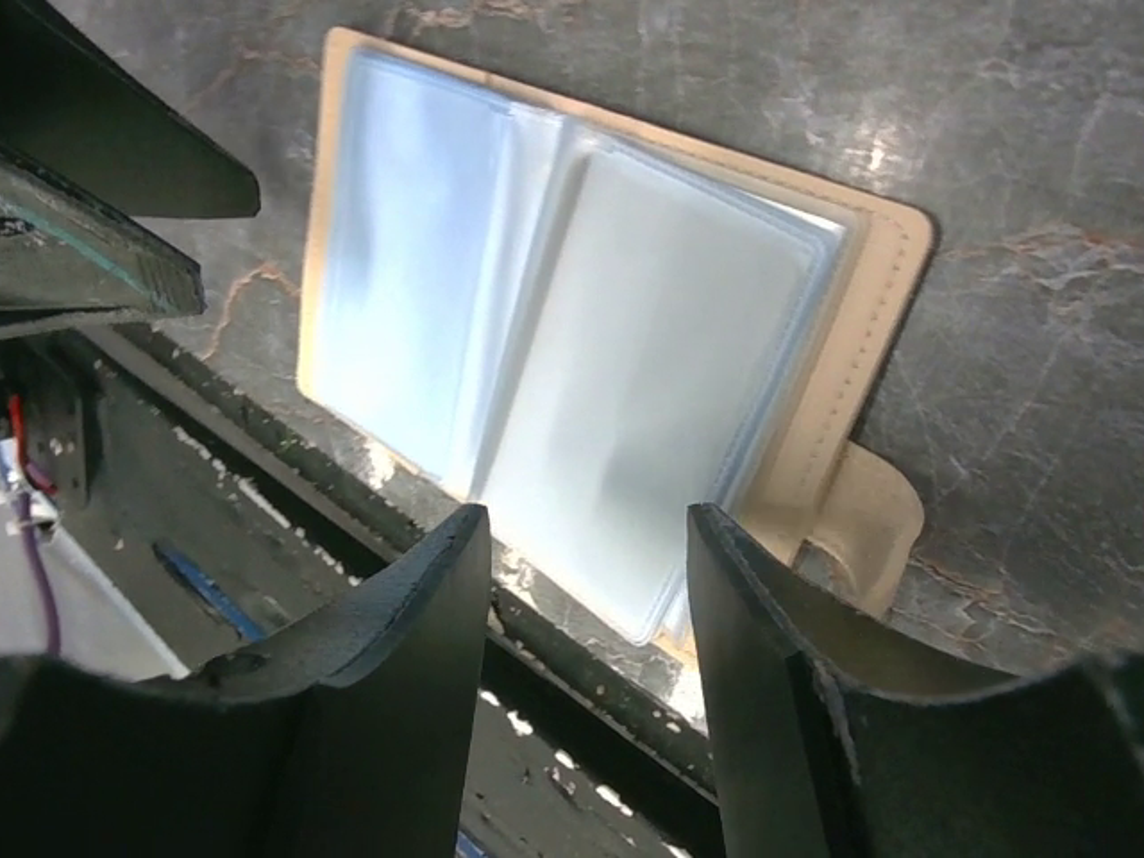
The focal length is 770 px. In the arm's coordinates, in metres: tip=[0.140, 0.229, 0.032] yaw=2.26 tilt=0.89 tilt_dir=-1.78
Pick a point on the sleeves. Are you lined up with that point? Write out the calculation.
Sleeves: pixel (628, 376)
Going straight down, the gripper lands at: (641, 497)
Offset right in the picture ≈ -0.003 m
Offset up in the picture ≈ 0.026 m
Picture right, in the arm's axes = (cos(yaw), sin(yaw)) = (cos(2.26), sin(2.26)) = (-0.636, 0.772)
Picture up, in the arm's axes = (-sin(yaw), cos(yaw)) = (-0.772, -0.636)
Move = offset right · picture right + offset up · picture up = -0.003 · (-0.636, 0.772) + 0.026 · (-0.772, -0.636) = (-0.018, -0.019) m
Target = tip + move = (0.140, 0.229) + (-0.018, -0.019) = (0.122, 0.210) m
Distance to move = √((-0.018)² + (-0.019)²) = 0.026 m
Lined up (within 0.02 m)? 0.026 ≥ 0.02, so no
